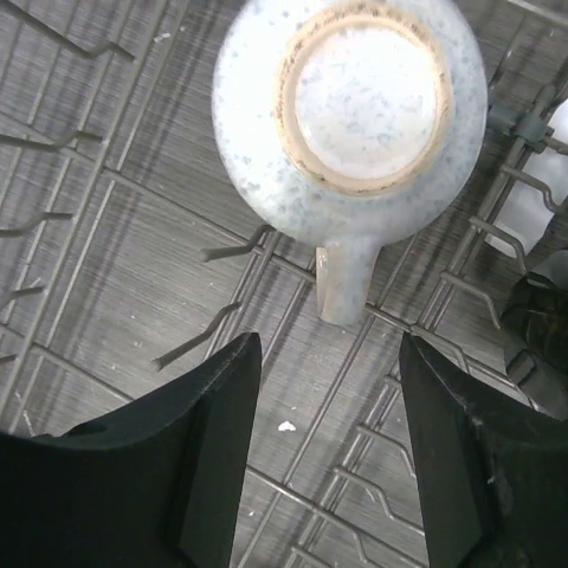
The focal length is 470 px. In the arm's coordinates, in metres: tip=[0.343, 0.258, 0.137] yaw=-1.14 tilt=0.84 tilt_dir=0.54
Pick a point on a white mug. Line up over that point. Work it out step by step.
White mug: pixel (350, 103)
Going straight down, the gripper lands at: (341, 330)
Offset right in the picture ~ 0.008 m
Offset up in the picture ~ 0.071 m
Picture right, in the arm's axes = (cos(yaw), sin(yaw)) = (cos(-1.14), sin(-1.14)) = (0.418, -0.909)
Picture up, in the arm's axes = (-sin(yaw), cos(yaw)) = (0.909, 0.418)
Move = offset right * picture right + offset up * picture up = 0.008 * (0.418, -0.909) + 0.071 * (0.909, 0.418) = (0.068, 0.022) m
Target = tip + move = (0.343, 0.258) + (0.068, 0.022) = (0.411, 0.280) m
Length of the move = sqrt(0.068**2 + 0.022**2) = 0.071 m
Lined up before the move (within 0.02 m)? 0.071 >= 0.02, so no
